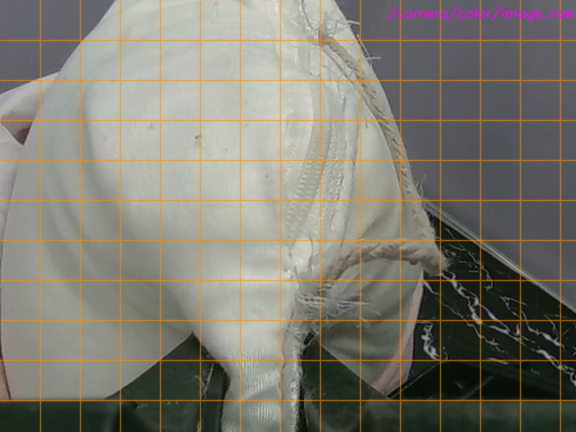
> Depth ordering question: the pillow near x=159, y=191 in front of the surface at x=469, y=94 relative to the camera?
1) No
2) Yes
2
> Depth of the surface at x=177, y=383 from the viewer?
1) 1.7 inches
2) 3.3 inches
2
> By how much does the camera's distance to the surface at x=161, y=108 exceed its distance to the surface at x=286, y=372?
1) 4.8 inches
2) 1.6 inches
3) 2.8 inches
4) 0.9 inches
2
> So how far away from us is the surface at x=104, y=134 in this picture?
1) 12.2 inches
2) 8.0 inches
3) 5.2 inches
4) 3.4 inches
3
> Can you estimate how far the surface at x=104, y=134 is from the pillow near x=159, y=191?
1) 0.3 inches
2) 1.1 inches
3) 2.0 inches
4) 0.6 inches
2
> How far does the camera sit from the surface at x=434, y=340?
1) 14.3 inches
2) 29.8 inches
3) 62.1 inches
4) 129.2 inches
2
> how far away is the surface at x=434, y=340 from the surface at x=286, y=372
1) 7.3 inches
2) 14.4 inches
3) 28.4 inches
3
